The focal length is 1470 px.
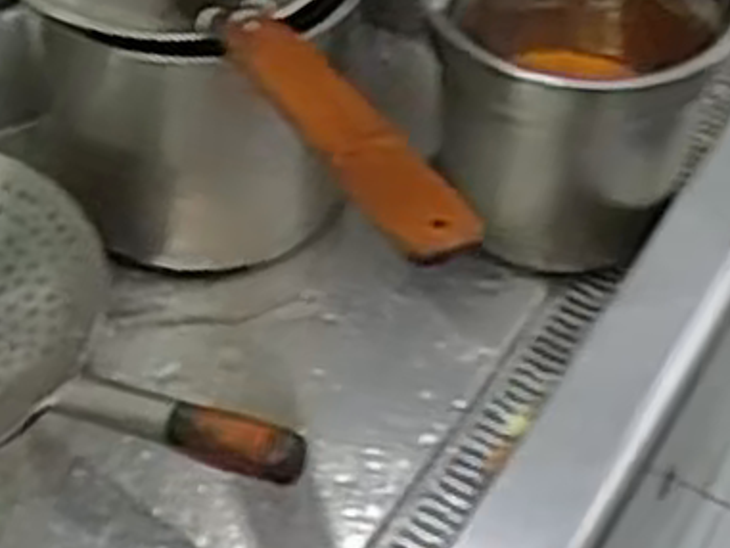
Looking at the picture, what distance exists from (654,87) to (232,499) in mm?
377

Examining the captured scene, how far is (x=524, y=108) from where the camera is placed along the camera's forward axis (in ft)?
3.123

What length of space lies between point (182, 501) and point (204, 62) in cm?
27.9

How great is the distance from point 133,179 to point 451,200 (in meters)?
0.389

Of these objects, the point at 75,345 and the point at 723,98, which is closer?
the point at 75,345

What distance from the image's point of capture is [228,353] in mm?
1034

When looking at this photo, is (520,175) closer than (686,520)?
Yes

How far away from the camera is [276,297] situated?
105.5cm

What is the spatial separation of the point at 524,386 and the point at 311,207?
195mm

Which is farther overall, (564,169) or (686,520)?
(686,520)

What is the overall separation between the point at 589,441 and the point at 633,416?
4.0cm

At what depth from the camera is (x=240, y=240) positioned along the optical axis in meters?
1.067

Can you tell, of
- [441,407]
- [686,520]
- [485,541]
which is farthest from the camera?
[686,520]

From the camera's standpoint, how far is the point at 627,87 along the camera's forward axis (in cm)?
92.4

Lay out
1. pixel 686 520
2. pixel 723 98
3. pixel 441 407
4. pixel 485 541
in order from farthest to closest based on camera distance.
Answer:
pixel 686 520 → pixel 723 98 → pixel 441 407 → pixel 485 541

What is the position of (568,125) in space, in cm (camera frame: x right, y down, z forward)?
(13.4, -9.8, 96.0)

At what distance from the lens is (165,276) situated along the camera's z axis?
1.069 m

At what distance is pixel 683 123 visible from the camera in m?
0.977

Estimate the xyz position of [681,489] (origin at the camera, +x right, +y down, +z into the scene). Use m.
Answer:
(0.368, 0.251, 1.696)

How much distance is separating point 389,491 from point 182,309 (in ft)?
0.674

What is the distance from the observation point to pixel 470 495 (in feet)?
3.188

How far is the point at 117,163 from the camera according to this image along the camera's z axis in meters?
1.032

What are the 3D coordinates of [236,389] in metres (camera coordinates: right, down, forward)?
(-0.088, 0.080, 1.023)
